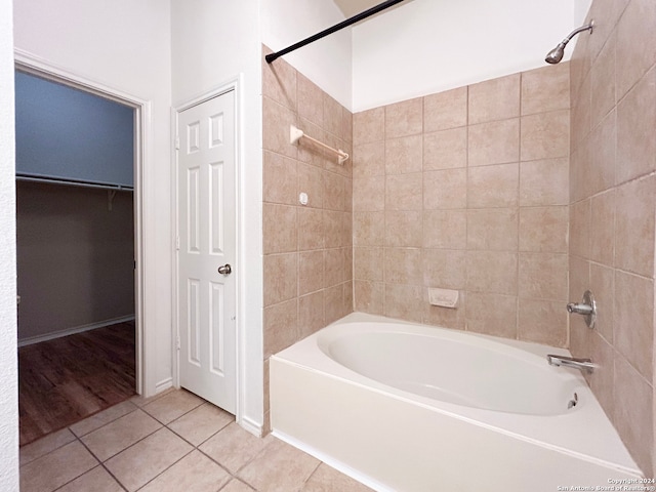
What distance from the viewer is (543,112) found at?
4.94 feet

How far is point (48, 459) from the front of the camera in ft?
4.17

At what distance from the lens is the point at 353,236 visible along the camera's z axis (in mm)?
2184

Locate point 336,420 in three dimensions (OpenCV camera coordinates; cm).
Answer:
(4, 83, 126)

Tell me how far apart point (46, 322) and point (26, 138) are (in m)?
1.74

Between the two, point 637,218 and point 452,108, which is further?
point 452,108

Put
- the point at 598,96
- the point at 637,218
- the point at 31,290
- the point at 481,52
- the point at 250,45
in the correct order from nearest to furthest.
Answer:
the point at 637,218
the point at 598,96
the point at 250,45
the point at 481,52
the point at 31,290

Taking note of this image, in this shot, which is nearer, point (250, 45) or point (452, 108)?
point (250, 45)

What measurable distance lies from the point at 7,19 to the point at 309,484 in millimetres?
1785

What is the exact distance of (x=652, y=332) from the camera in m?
0.67

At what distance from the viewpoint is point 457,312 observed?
1789mm

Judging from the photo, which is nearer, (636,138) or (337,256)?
(636,138)

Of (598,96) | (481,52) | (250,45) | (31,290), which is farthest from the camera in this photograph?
(31,290)

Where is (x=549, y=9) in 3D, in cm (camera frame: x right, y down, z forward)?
(125, -133, 148)

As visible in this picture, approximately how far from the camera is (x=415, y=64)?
6.15 feet

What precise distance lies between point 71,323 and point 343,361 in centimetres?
301

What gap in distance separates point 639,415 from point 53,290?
13.5 feet

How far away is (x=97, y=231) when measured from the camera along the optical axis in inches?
117

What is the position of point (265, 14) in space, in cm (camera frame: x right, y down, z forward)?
(-33, -123, 140)

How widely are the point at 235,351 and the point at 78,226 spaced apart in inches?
103

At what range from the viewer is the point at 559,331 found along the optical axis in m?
1.51

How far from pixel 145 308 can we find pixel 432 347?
6.23 ft

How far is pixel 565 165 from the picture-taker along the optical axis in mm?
1469
